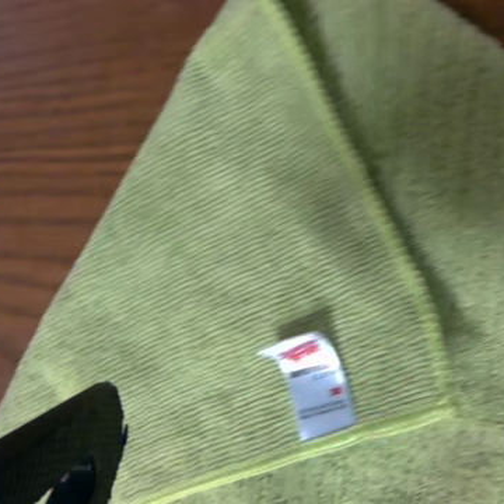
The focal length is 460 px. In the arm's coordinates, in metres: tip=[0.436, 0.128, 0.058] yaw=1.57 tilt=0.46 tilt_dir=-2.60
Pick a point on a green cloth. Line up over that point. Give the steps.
Green cloth: at (378, 195)
Going straight down, the gripper lands at: (362, 340)
Offset right in the image ≈ 0.006 m
Offset up in the image ≈ 0.051 m
Image right, in the arm's axes = (cos(yaw), sin(yaw)) = (cos(1.57), sin(1.57)) = (0.001, 1.000)
Image up, in the arm's axes = (-sin(yaw), cos(yaw)) = (-1.000, 0.001)
Move = offset right × image right + offset up × image up = 0.006 × (0.001, 1.000) + 0.051 × (-1.000, 0.001) = (-0.051, 0.006) m
Goal = tip + move = (0.436, 0.128) + (-0.051, 0.006) = (0.385, 0.134) m
Distance to move = √((-0.051)² + 0.006²) = 0.051 m
Lined up already (within 0.02 m)? 0.051 ≥ 0.02, so no
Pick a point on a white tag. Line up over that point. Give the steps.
White tag: at (304, 354)
Going straight down, the gripper lands at: (362, 340)
Offset right in the image ≈ -0.021 m
Offset up in the image ≈ -0.007 m
Image right, in the arm's axes = (cos(yaw), sin(yaw)) = (cos(1.57), sin(1.57)) = (0.001, 1.000)
Image up, in the arm's axes = (-sin(yaw), cos(yaw)) = (-1.000, 0.001)
Move = offset right × image right + offset up × image up = -0.021 × (0.001, 1.000) + (-0.007) × (-1.000, 0.001) = (0.007, -0.021) m
Goal = tip + move = (0.436, 0.128) + (0.007, -0.021) = (0.443, 0.107) m
Distance to move = √(0.007² + (-0.021)²) = 0.022 m
Lined up already (within 0.02 m)? 0.022 ≥ 0.02, so no
